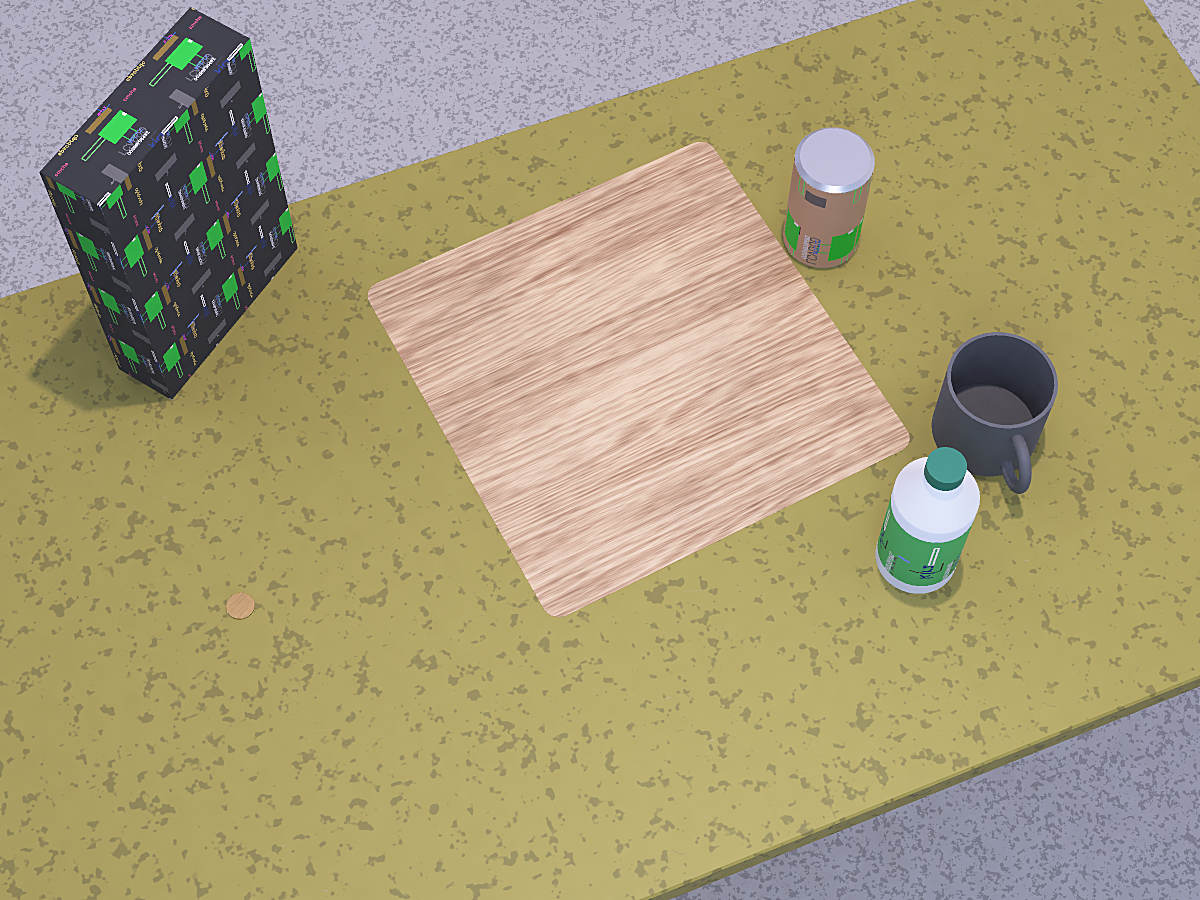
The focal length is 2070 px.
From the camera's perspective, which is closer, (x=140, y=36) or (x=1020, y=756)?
(x=1020, y=756)

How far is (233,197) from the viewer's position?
165.2 cm

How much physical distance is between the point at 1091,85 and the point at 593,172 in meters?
0.465

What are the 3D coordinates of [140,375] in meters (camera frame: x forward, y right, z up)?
(1.728, -0.383, 0.062)

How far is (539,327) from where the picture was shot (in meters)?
1.769

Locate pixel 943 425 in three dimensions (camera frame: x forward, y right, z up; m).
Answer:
(1.686, 0.280, 0.020)

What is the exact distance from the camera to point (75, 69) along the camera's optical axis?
280.9 cm

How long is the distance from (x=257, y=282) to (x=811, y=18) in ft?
4.315

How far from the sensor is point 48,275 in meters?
2.657

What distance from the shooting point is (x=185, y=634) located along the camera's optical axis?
1.638 metres

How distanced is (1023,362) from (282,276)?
63.3 centimetres

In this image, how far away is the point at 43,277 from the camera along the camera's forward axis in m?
2.656

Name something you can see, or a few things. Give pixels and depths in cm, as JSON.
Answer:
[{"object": "box", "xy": [175, 202], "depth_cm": 157.3}, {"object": "coin", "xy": [240, 606], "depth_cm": 164.7}]

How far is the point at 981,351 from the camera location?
1.692 meters

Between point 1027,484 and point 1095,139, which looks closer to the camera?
point 1027,484

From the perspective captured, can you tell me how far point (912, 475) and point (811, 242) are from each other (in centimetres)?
28.7

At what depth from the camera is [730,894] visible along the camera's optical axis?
229.1 cm

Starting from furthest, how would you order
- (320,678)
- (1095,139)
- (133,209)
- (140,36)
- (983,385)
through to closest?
(140,36)
(1095,139)
(983,385)
(320,678)
(133,209)
